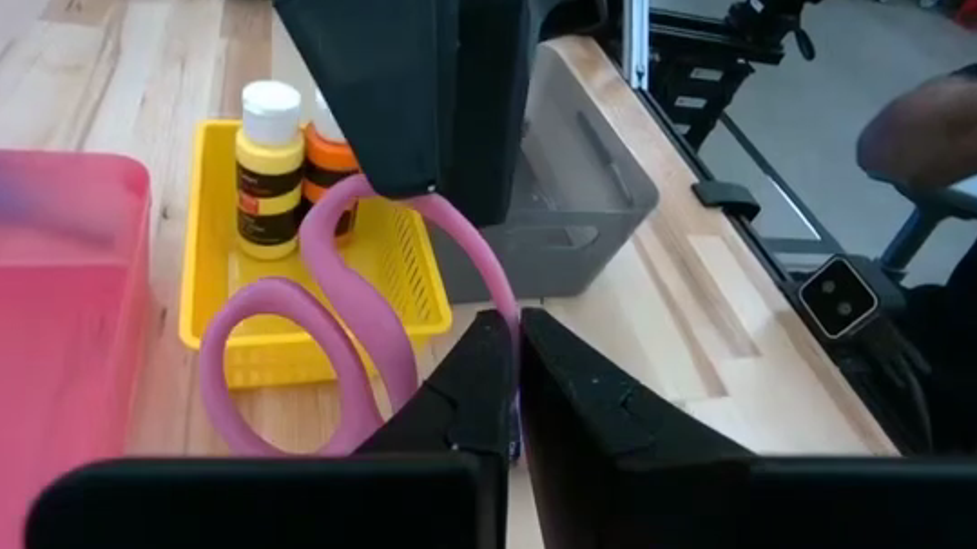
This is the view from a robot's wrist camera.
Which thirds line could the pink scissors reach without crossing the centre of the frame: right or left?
left
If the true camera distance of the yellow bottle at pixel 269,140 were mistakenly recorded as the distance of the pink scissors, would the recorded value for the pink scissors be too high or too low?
too high
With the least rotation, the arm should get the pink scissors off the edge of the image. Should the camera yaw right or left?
right
